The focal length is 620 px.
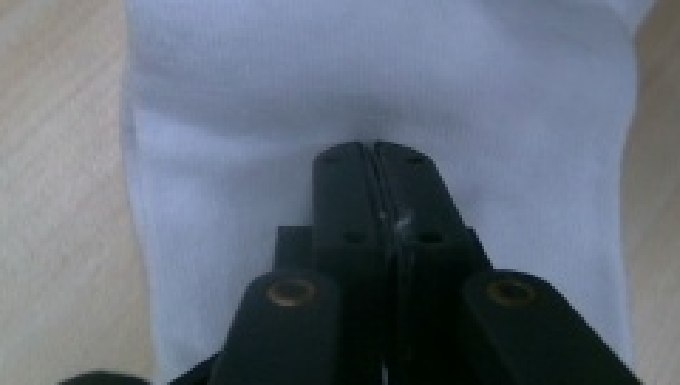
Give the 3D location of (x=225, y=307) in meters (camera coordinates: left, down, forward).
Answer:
(0.019, 0.019, 0.103)

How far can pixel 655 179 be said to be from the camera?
0.140 m

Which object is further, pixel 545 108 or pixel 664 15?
pixel 664 15

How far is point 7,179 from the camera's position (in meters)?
0.108

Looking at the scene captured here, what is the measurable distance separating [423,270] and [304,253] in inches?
0.71

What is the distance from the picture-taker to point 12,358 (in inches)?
4.14

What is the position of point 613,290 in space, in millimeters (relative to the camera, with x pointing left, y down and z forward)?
(-55, 20, 128)

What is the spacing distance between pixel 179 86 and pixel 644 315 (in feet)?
0.352

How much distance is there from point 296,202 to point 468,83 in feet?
0.121

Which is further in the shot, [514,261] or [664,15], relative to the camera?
[664,15]

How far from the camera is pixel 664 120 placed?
0.468 ft

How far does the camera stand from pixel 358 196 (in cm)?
8.2

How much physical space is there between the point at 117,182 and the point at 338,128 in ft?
0.140

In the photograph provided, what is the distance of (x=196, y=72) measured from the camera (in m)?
0.096

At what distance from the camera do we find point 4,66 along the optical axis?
109 millimetres

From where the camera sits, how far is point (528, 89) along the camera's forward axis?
111mm

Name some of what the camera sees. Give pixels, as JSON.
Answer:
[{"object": "cloth", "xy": [318, 15]}]

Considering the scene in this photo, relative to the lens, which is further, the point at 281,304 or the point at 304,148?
the point at 304,148
